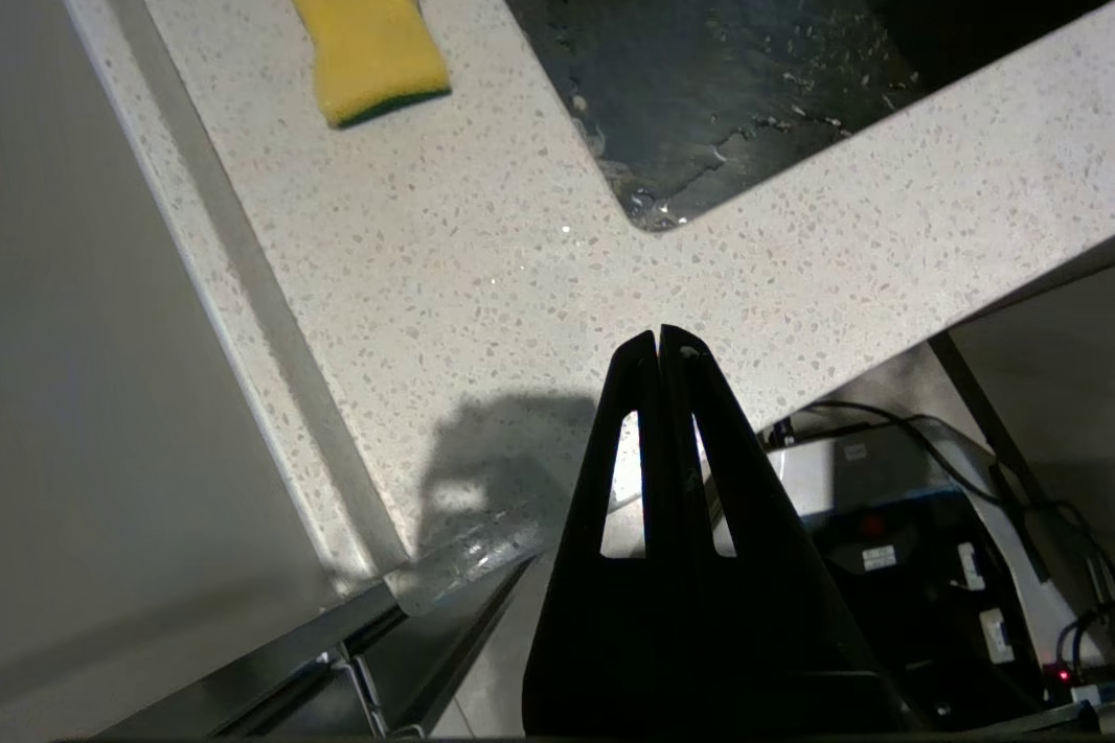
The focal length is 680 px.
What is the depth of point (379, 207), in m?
0.315
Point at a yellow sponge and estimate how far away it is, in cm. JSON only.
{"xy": [378, 56], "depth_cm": 30.5}
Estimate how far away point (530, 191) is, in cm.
31.7
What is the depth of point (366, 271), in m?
0.312
